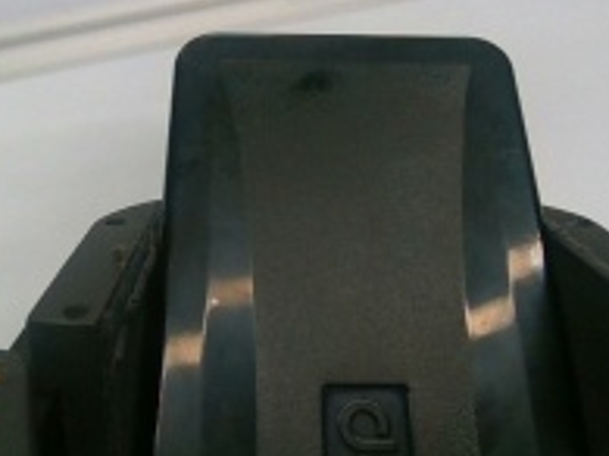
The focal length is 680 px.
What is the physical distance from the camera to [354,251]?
0.285ft

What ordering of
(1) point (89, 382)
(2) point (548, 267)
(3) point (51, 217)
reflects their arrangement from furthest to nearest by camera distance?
(3) point (51, 217), (2) point (548, 267), (1) point (89, 382)

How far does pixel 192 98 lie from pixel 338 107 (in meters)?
0.02

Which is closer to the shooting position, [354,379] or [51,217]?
[354,379]

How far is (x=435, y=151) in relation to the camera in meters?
0.10

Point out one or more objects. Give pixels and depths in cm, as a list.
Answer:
- black whiteboard eraser (351, 323): 8.2 cm

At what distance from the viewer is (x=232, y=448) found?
2.90 inches

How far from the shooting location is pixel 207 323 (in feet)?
0.27

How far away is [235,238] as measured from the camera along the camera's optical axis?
8.7 centimetres

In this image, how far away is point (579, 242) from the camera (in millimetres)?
87

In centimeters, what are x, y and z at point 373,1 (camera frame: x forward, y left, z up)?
(18.4, -1.8, 6.1)

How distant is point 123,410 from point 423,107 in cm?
5.8

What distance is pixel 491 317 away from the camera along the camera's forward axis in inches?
3.32

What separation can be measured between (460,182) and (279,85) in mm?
29

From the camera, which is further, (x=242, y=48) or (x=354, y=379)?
(x=242, y=48)

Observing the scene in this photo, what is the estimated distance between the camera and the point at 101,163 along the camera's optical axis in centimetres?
15.3

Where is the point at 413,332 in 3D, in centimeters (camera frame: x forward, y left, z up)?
(8.2, -1.3, -1.3)
